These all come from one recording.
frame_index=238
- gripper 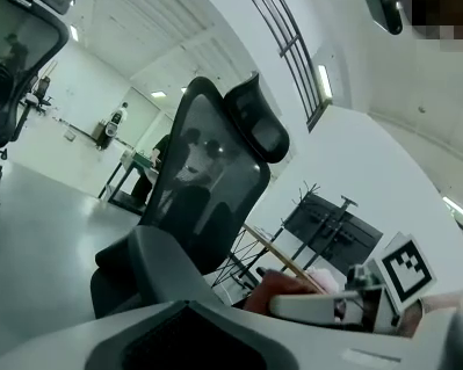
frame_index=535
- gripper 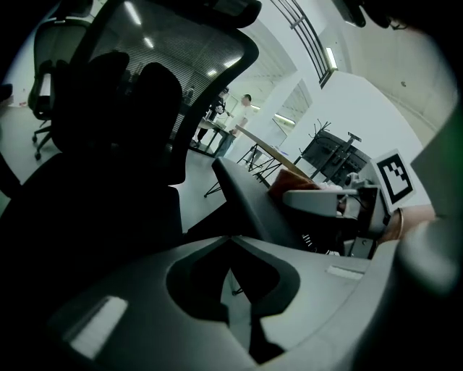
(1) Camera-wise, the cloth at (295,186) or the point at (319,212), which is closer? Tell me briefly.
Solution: The point at (319,212) is closest.
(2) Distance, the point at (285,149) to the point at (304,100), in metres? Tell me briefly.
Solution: Around 1.52 m, point to point.
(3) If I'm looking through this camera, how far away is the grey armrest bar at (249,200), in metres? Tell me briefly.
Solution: 0.13 m, roughly.
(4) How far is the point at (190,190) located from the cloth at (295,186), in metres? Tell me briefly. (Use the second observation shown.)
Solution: About 1.03 m.
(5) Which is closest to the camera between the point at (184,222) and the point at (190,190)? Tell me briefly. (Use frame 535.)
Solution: The closer one is the point at (184,222).
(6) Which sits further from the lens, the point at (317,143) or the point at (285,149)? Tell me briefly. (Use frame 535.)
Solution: That's the point at (285,149).
